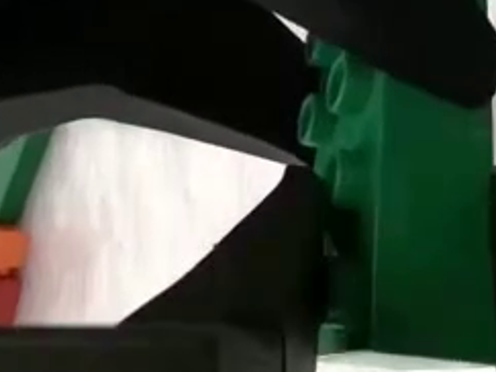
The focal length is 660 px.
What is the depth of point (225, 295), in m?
0.066
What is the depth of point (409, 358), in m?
0.085
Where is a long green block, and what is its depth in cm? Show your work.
Pixel: (413, 197)
Edge pixels: (393, 77), (403, 355)
Apparent size = √((403 − 393)² + (355 − 77)²) = 278 px
Real size ≈ 3.9 cm
Distance = focal length × real size / apparent size = 660 × 3.9 / 278 = 9.3 cm
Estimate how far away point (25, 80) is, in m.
0.121
